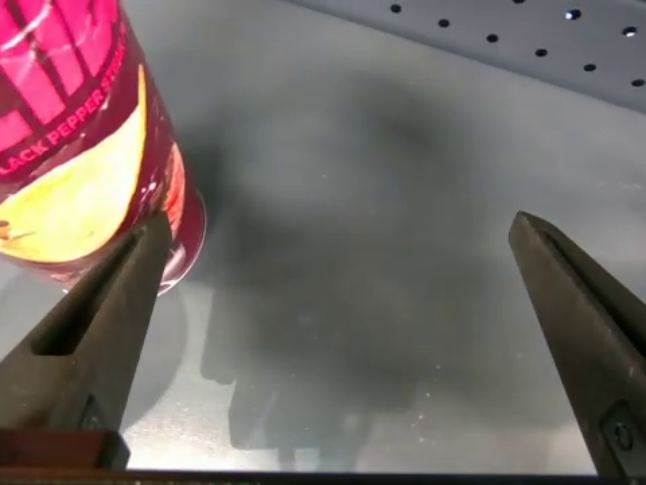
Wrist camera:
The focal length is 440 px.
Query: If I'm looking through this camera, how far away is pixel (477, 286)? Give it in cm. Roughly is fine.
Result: ~20 centimeters
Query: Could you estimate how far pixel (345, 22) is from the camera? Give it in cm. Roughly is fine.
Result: ~24 centimeters
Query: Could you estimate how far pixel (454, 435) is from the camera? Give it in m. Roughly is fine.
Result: ~0.17 meters
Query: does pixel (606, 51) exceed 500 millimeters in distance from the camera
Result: Nope
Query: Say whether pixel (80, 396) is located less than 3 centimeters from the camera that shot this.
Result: Nope
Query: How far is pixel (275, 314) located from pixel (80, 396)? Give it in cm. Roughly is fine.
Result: ~11 centimeters
